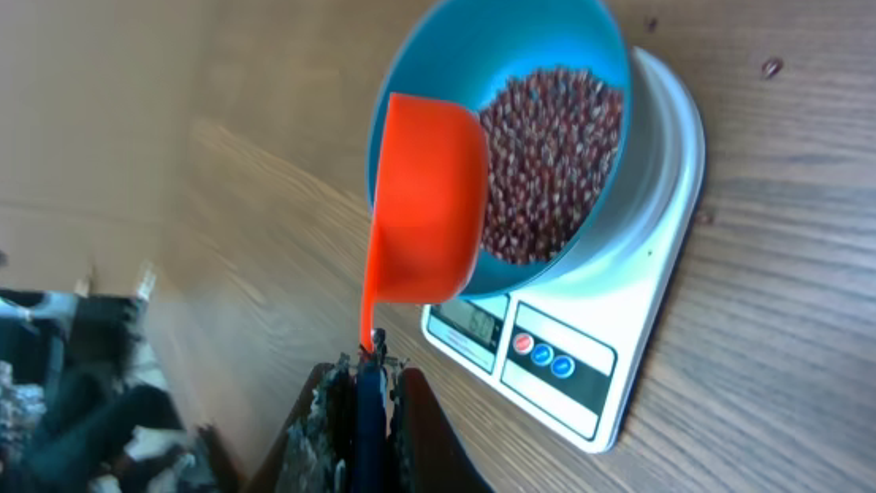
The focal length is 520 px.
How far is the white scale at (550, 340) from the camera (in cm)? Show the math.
Actual size ~ 18.2 cm
Opposite edges: (504, 394), (704, 146)
Size in the image = sqrt((704 - 504)**2 + (394 - 146)**2) = 319 px
Depth = focal length * actual size / size in the image = 520 * 18.2 / 319 = 29.7 cm
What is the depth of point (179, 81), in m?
0.91
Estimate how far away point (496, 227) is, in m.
0.30
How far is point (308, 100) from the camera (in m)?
0.61
